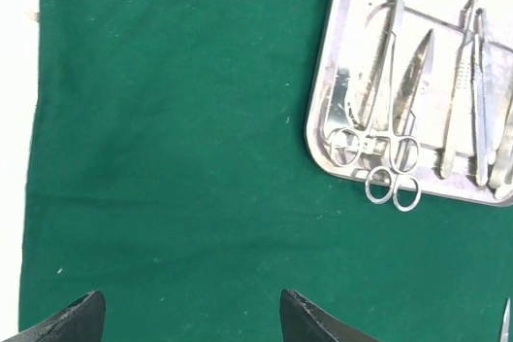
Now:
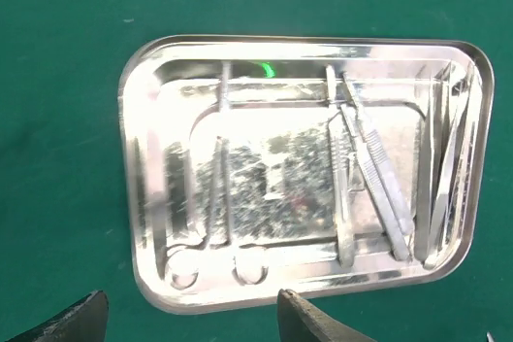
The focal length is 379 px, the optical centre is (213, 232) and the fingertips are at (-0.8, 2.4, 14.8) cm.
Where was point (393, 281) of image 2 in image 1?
[472, 200]
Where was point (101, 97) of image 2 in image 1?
out of view
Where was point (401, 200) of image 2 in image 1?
[492, 132]
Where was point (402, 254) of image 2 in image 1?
[482, 179]
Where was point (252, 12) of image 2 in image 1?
out of view
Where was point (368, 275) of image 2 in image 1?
[456, 189]
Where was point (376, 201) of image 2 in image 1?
[476, 127]
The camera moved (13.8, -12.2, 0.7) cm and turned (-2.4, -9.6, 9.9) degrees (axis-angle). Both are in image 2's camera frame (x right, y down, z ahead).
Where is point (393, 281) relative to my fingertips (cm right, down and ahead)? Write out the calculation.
Match in image 1: (472, 200)
Lens distortion: small
With the camera's turn undone = (472, 200) rotated by (2.4, 9.6, -9.9) degrees = (568, 121)
Disparity in x = 568 − 393 = 175 px
Pixels from centre = 568 − 213 = 355 px
Depth = (focal length × move right − pixels from centre × move ahead) / disparity = (379 × 13.8 − 355 × 0.7) / 175 = (5230.2 − 248.5) / 175 = 4981.7 / 175 = 28.5 cm
Right of the camera = (x − centre x) × depth / focal length = (393 − 213) × 28.5 / 379 = 13.5 cm
Down from the camera = (y − centre y) × depth / focal length = (281 − 232) × 28.5 / 379 = 3.7 cm
Offset = (right, down, depth) − fingertips = (13.5, 3.7, 28.5) − (-0.8, 2.4, 14.8) = (14.3, 1.3, 13.7) cm
Between the fingers? no
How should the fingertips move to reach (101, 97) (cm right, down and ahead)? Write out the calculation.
Match in image 1: out of view, so can't triangulate
Estimated depth ≈ 21.6 cm
Right of the camera = (x − centre x) × depth / focal length = (101 − 213) × 21.6 / 379 = -6.4 cm
Down from the camera = (y − centre y) × depth / focal length = (97 − 232) × 21.6 / 379 = -7.7 cm
Offset = (right, down, depth) − fingertips = (-6.4, -7.7, 21.6) − (-0.8, 2.4, 14.8) = (-5.6, -10.1, 6.8) cm
Between the fingers? no
